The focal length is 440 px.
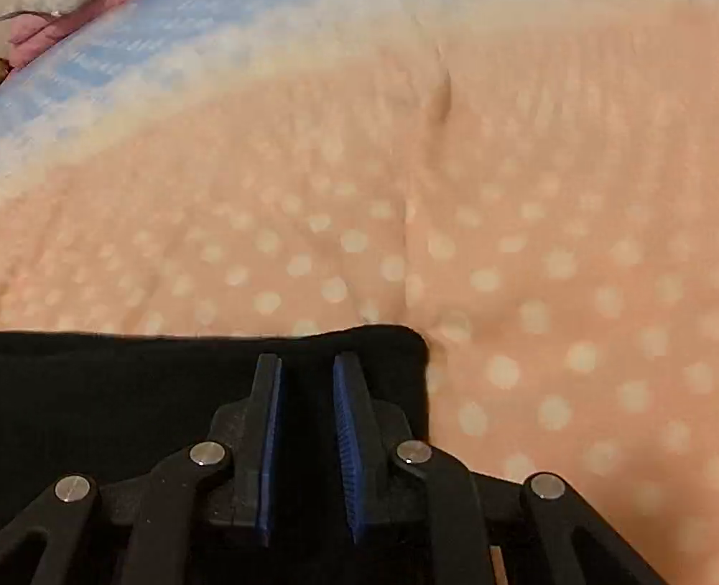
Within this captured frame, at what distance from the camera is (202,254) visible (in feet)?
0.563

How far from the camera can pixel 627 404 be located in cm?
9.0

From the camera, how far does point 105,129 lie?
1.071 ft

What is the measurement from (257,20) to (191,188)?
11.59 inches

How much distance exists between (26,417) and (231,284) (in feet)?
0.331

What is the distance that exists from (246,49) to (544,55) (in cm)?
25.9

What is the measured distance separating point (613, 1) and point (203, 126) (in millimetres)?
326

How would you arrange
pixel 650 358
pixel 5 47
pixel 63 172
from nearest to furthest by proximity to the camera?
pixel 650 358, pixel 63 172, pixel 5 47

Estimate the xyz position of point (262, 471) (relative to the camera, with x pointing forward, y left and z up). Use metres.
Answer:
(0.074, 0.017, -0.033)

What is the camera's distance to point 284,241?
6.41 inches

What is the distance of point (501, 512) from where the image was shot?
70 millimetres

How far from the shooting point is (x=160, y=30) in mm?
513

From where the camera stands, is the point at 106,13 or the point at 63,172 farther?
the point at 106,13

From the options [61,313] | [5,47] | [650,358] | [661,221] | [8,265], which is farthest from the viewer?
[5,47]

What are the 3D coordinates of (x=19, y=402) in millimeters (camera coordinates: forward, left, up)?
(139, 137, -50)

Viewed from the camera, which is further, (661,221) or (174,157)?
(174,157)

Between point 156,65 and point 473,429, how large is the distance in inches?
18.74

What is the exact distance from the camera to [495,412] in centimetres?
10.0

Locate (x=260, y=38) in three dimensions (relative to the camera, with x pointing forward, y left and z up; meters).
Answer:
(0.350, 0.086, 0.232)

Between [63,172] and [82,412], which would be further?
[63,172]

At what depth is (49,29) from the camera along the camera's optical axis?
90.4 cm

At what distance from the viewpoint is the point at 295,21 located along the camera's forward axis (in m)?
0.356

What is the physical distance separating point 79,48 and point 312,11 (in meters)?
0.685
